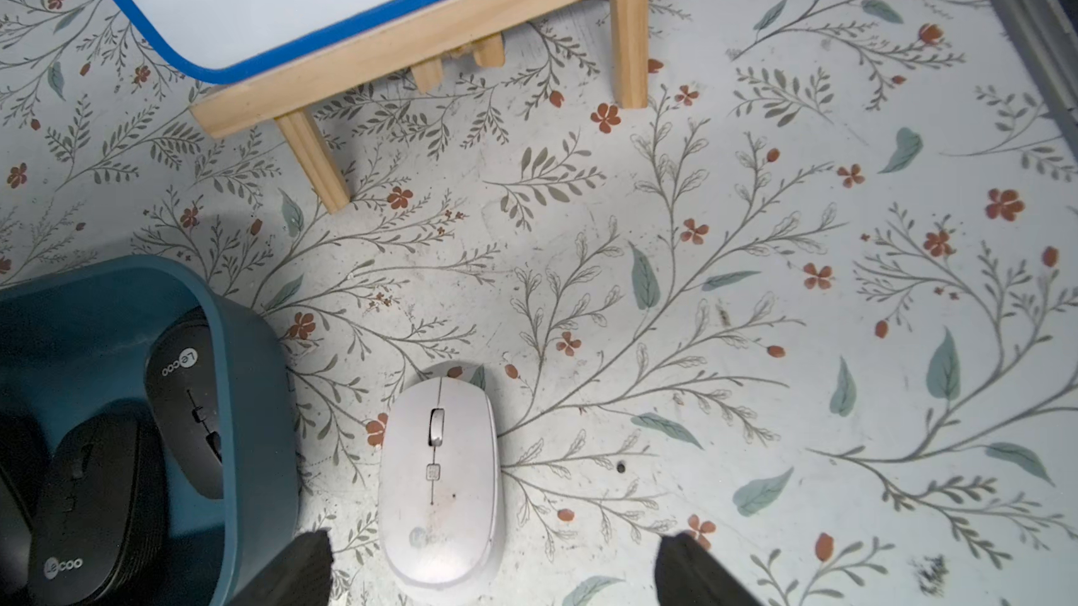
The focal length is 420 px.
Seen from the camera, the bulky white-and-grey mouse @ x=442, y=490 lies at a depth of 19.3 centimeters.
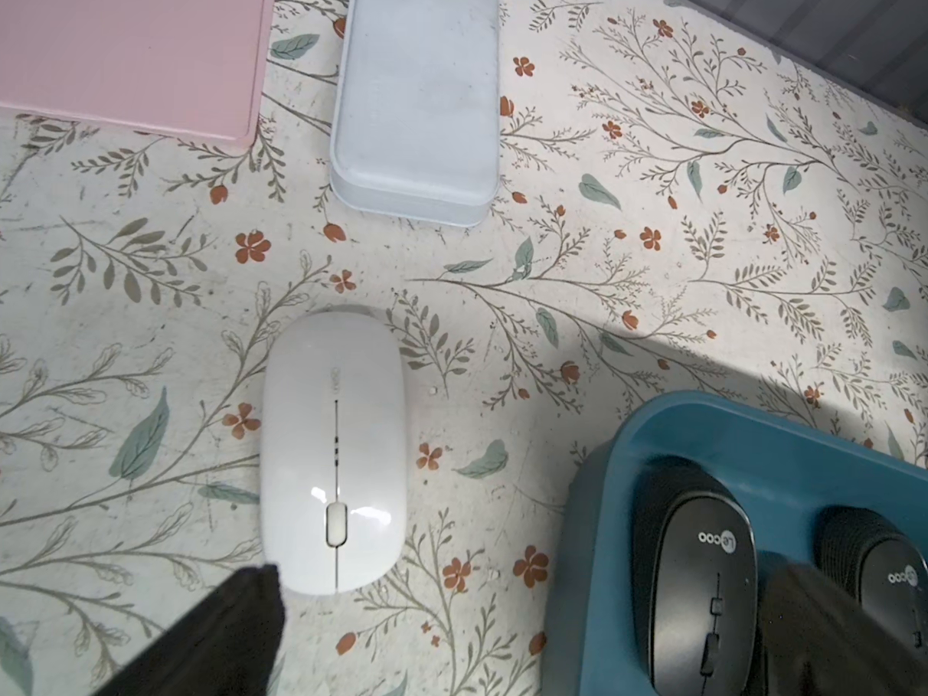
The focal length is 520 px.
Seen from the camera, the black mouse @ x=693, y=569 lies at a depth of 23.7 centimeters.
